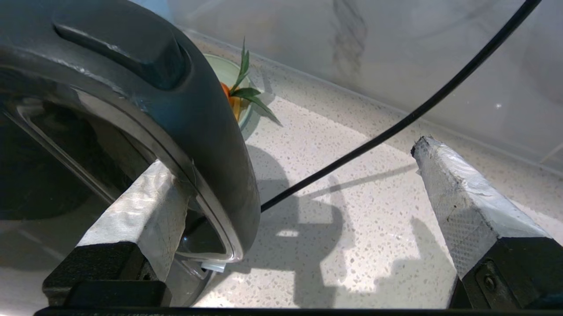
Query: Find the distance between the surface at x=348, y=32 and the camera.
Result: 286 millimeters.
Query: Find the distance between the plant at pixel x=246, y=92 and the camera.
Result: 385 millimeters.
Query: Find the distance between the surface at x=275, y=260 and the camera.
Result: 298 millimeters.
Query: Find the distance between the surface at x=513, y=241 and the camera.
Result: 72 millimeters.
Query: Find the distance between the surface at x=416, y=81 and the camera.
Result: 287 millimeters.
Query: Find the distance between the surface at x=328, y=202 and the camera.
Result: 333 millimeters.
